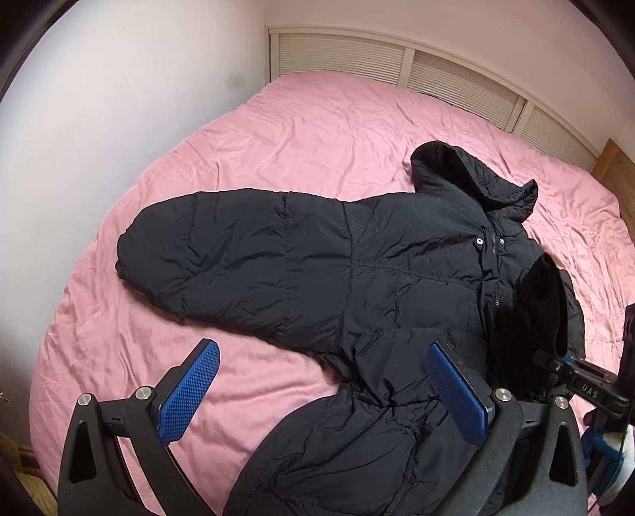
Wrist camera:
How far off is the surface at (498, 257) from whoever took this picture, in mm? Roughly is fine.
362 millimetres

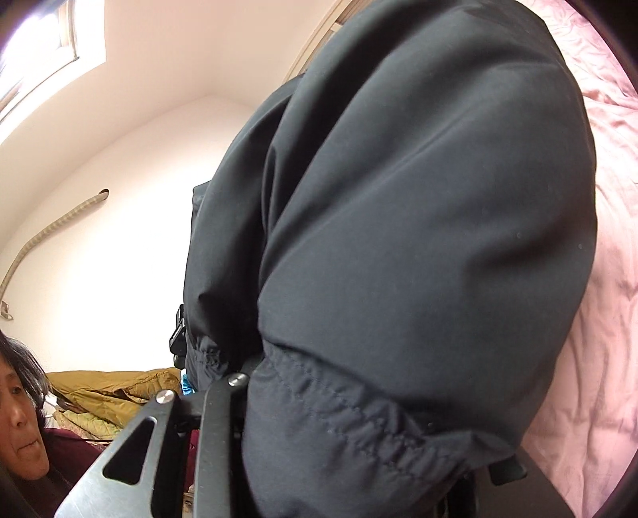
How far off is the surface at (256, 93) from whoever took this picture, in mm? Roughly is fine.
1216 millimetres

